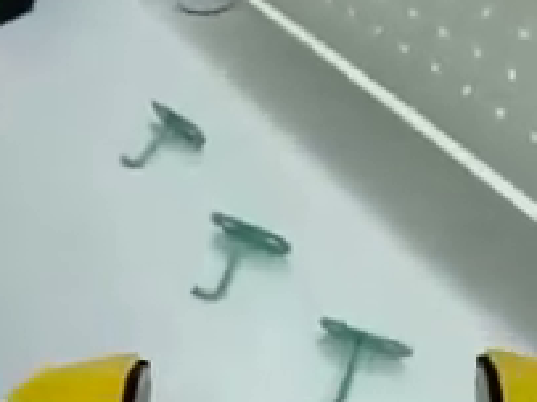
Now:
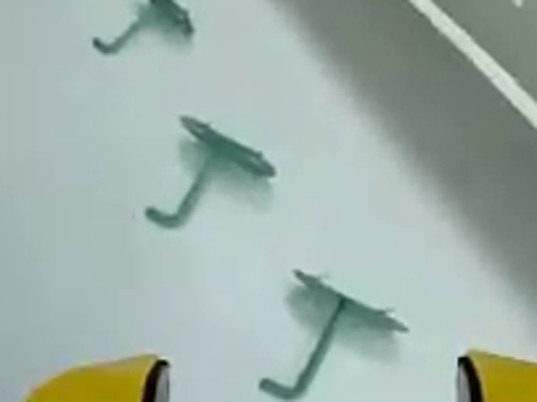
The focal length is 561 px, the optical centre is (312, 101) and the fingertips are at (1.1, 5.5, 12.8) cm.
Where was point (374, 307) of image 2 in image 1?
[387, 338]
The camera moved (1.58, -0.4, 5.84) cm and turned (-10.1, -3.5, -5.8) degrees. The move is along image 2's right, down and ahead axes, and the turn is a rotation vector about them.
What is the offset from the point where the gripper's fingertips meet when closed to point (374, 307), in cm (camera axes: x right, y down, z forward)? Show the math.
Match in image 1: (387, 338)
Lens distortion: too large to triangulate
Estimated depth ≈ 18.3 cm
Right of the camera ≈ 2.1 cm
Down from the camera ≈ 7.1 cm
From the fingertips = (right, down, depth) - fingertips = (2.1, 7.1, 18.3) - (1.1, 5.5, 12.8) = (1.0, 1.6, 5.5) cm
If I closed now, would that point be between the fingertips? no
